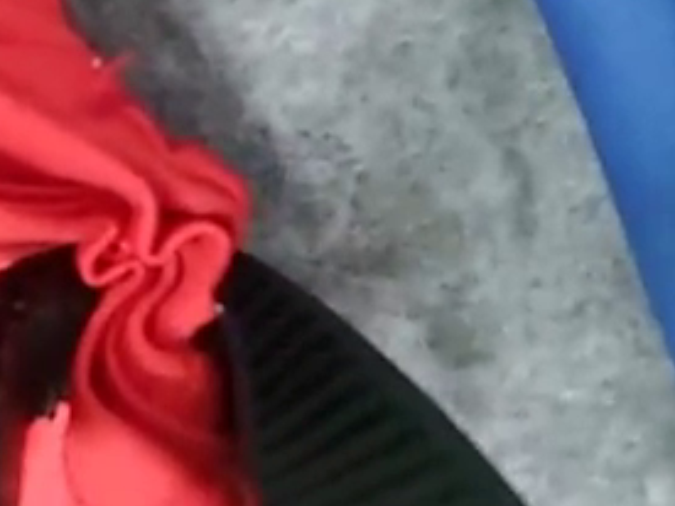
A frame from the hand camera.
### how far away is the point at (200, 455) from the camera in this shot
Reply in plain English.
Its depth is about 11.3cm.

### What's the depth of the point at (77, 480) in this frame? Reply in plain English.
It's roughly 11.1cm from the lens.

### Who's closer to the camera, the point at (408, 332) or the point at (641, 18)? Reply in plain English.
The nearer one is the point at (641, 18).

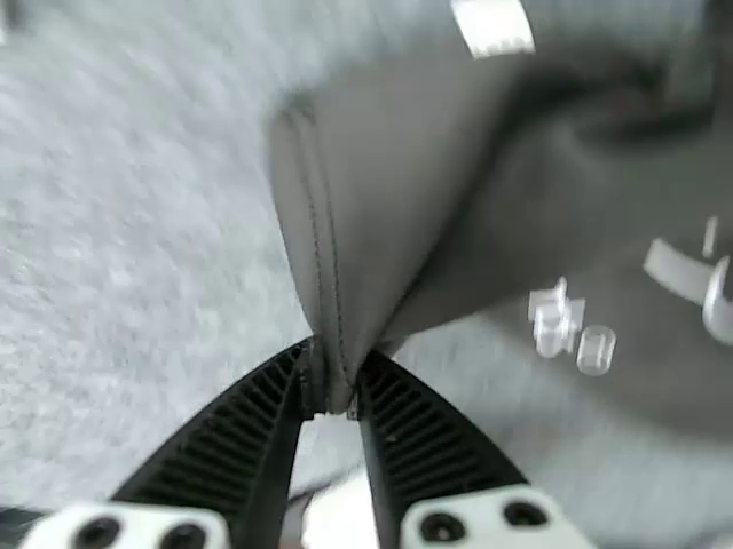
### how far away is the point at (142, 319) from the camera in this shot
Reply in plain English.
Its depth is about 20.5cm.

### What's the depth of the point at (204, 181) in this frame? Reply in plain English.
It's roughly 17.7cm from the lens.

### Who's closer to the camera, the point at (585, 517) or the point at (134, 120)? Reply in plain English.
The nearer one is the point at (134, 120).

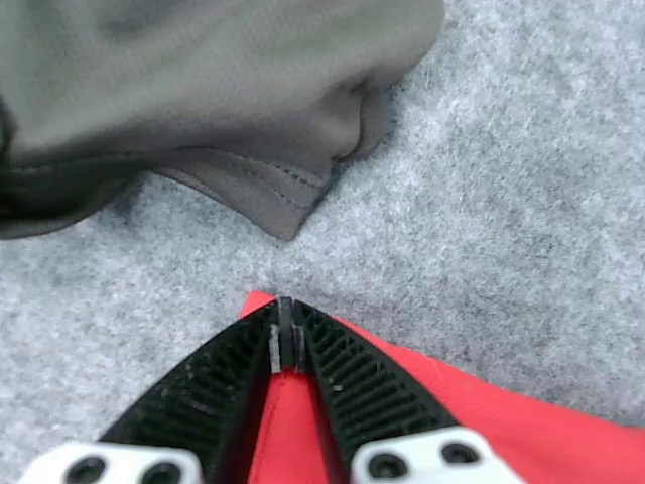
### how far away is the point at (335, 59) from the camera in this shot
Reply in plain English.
Its depth is about 9.5cm.

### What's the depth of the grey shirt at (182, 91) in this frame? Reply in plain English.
It's roughly 9.1cm from the lens.

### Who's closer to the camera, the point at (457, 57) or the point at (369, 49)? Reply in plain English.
The nearer one is the point at (369, 49).

